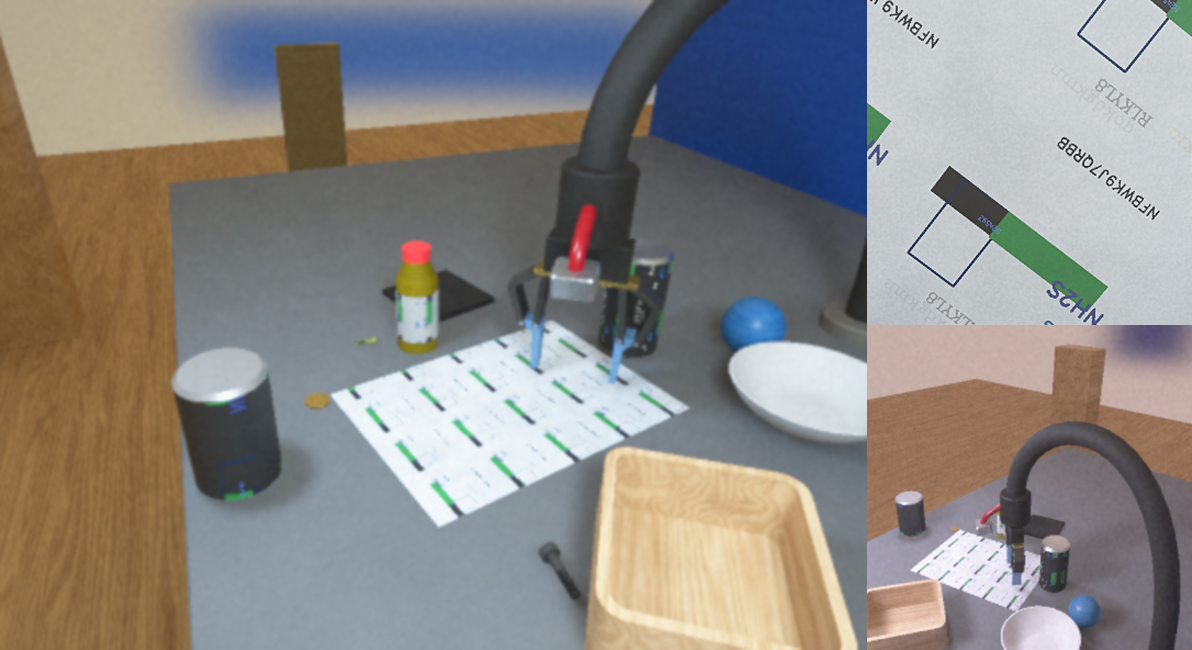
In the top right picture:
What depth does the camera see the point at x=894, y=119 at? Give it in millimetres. approximately 134 millimetres
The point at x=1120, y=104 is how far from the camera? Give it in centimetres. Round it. approximately 13 centimetres
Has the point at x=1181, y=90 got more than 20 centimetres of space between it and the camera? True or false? false
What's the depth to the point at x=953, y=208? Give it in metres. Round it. approximately 0.14 metres
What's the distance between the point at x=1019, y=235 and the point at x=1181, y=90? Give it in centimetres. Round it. approximately 5 centimetres
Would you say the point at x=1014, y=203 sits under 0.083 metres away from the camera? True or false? false
